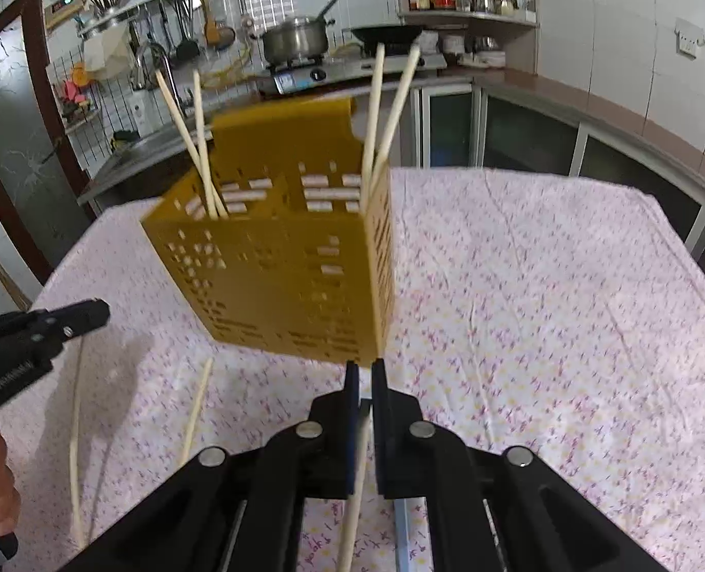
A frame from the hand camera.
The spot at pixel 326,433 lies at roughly 8.2 centimetres from the camera.
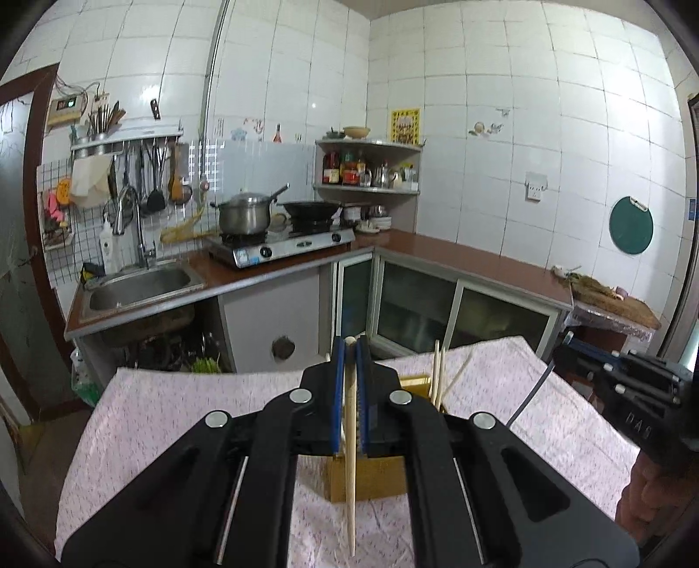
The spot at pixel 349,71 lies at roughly 170.4 centimetres from the camera.
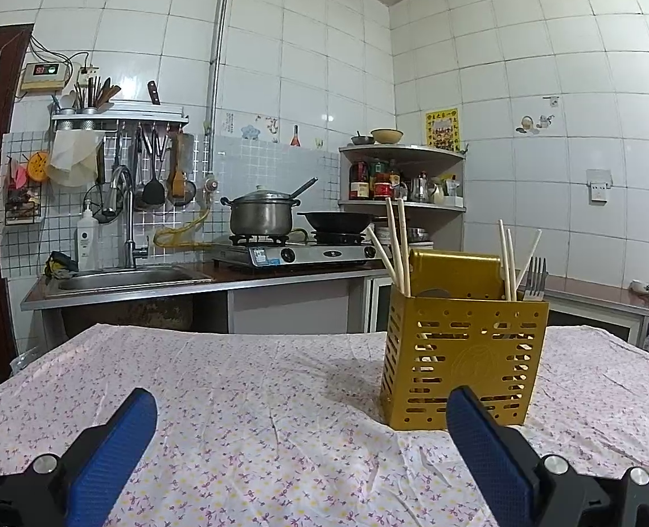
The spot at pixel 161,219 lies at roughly 138.4 centimetres from the camera.
